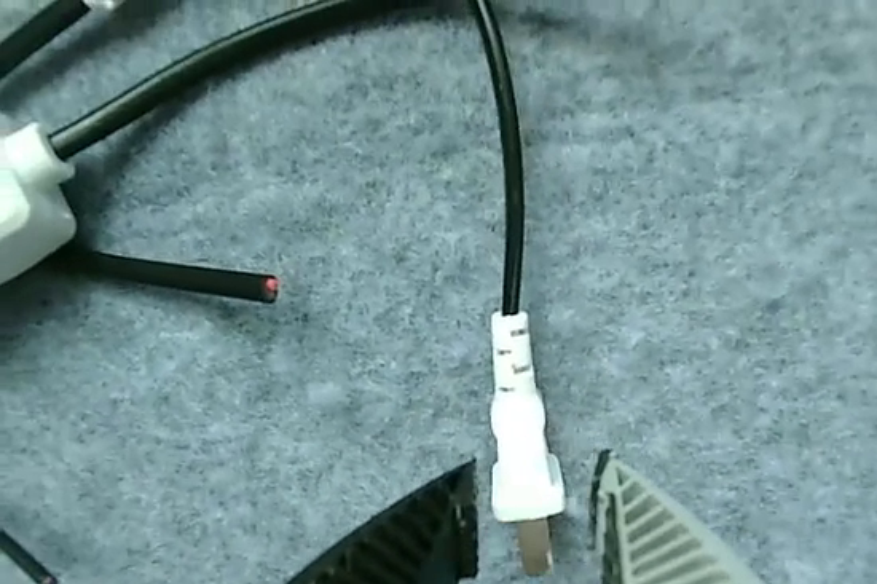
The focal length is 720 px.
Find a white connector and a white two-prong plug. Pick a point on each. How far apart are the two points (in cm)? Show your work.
White connector: pixel (24, 192), depth: about 13.7 cm
White two-prong plug: pixel (525, 469), depth: about 14.4 cm
Difference across the image: about 11.0 cm
Depth difference = 14.4 - 13.7 = 0.7 cm
Total distance = sqrt(difference across the image^2 + depth difference^2) = sqrt(11.0^2 + 0.7^2) = 11.0 cm
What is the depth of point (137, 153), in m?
0.151
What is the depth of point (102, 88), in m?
0.148
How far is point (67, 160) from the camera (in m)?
0.153
